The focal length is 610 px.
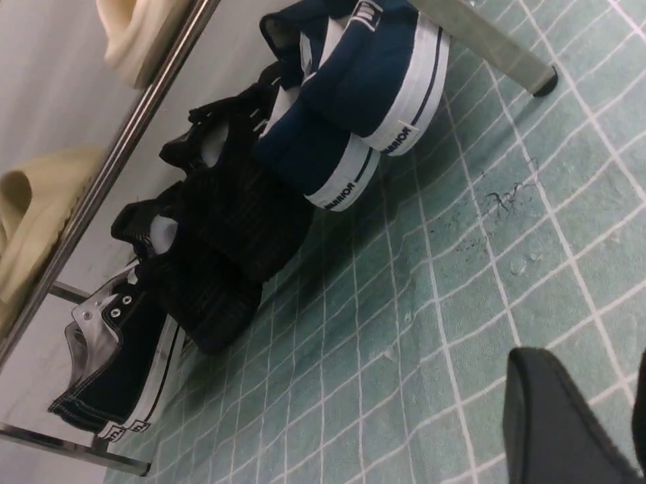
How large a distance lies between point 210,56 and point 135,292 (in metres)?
0.39

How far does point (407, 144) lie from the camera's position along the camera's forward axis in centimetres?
39.1

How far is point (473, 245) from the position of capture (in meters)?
0.41

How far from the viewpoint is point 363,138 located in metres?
0.40

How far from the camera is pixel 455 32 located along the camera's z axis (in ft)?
1.25

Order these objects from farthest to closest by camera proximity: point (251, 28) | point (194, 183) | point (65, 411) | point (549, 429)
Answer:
point (251, 28) > point (65, 411) > point (194, 183) > point (549, 429)

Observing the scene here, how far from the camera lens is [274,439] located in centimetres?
52.6

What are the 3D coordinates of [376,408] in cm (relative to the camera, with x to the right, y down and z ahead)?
(3.7, 11.6, 42.3)

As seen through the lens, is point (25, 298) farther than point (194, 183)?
Yes

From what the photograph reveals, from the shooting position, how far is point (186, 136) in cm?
54.6

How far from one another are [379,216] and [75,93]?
592mm

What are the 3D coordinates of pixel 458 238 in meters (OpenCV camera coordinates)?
(0.096, -0.002, 0.427)

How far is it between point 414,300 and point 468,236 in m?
0.06

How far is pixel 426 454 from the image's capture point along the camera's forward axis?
0.36 metres

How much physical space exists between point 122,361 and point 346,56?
39.7 cm

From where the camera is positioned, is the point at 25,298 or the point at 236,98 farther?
the point at 25,298

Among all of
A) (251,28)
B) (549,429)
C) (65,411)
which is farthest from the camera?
(251,28)

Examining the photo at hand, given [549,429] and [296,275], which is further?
[296,275]

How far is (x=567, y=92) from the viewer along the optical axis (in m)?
0.39

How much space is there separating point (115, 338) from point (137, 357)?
32mm

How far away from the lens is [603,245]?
0.31 metres

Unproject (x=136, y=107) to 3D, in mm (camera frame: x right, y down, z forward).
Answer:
(-140, -101, 472)

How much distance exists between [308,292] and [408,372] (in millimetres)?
210
